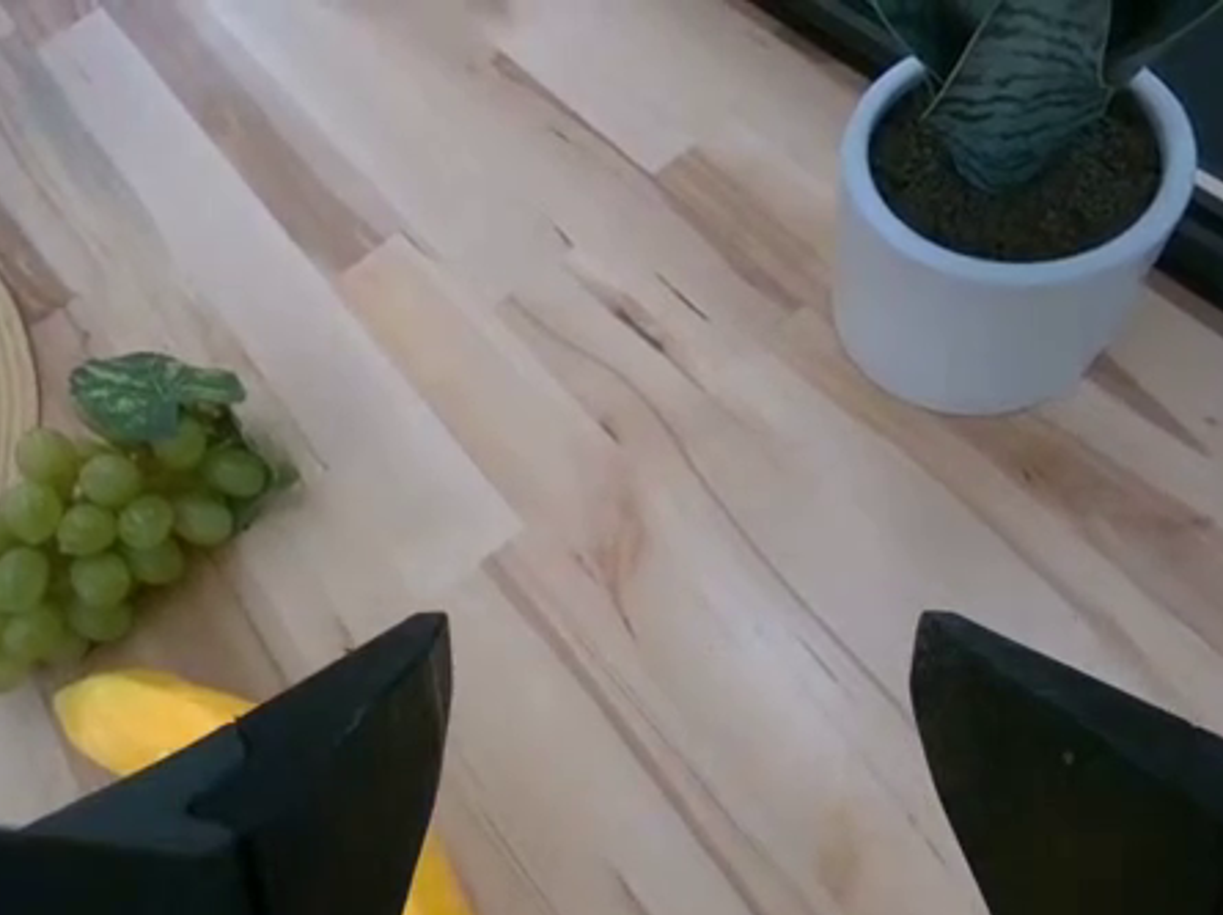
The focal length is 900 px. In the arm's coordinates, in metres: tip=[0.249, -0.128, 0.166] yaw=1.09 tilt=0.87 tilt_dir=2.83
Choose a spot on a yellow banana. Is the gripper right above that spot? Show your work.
Yellow banana: at (133, 713)
Going straight down, the gripper lands at: (758, 844)
Gap right in the picture: about -0.188 m
Gap up in the picture: about 0.038 m
Picture right, in the arm's axes = (cos(yaw), sin(yaw)) = (cos(1.09), sin(1.09)) = (0.462, 0.887)
Picture up, in the arm's axes = (-sin(yaw), cos(yaw)) = (-0.887, 0.462)
Move = gap right * picture right + gap up * picture up = -0.188 * (0.462, 0.887) + 0.038 * (-0.887, 0.462) = (-0.121, -0.149) m
New position = tip + move = (0.249, -0.128) + (-0.121, -0.149) = (0.128, -0.277) m
Length of the move = sqrt((-0.121)^2 + (-0.149)^2) = 0.192 m
Lined up (within 0.02 m)? 0.192 >= 0.02, so no
